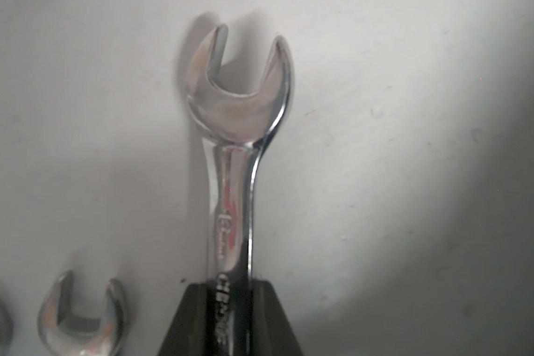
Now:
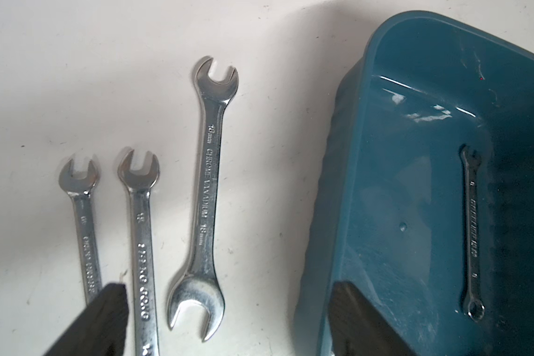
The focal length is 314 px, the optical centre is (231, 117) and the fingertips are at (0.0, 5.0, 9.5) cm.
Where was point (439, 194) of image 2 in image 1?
out of view
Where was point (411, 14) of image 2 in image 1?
out of view
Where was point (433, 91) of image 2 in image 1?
out of view
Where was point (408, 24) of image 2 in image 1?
out of view
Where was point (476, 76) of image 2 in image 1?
out of view
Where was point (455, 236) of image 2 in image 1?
out of view
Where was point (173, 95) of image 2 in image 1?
[146, 131]
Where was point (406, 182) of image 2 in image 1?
out of view
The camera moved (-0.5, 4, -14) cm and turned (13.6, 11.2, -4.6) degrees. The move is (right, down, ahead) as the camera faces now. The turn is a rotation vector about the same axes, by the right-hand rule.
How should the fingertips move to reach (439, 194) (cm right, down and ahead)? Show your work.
Match in image 1: out of view, so can't triangulate
Depth ≈ 24.7 cm
Right of the camera ≈ 16.4 cm
Down from the camera ≈ 5.6 cm
Offset = (right, down, depth) − fingertips = (16.4, 5.6, 24.7) − (0.0, 5.0, 9.5) = (16.4, 0.6, 15.2) cm
If I closed now, would that point be between the fingertips? no
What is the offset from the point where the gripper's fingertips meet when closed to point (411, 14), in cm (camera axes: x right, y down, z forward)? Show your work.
Match in image 1: out of view, so can't triangulate
Depth ≈ 20.3 cm
Right of the camera ≈ 11.6 cm
Down from the camera ≈ -6.3 cm
Offset = (right, down, depth) − fingertips = (11.6, -6.3, 20.3) − (0.0, 5.0, 9.5) = (11.6, -11.3, 10.8) cm
If I closed now, would that point be between the fingertips? no
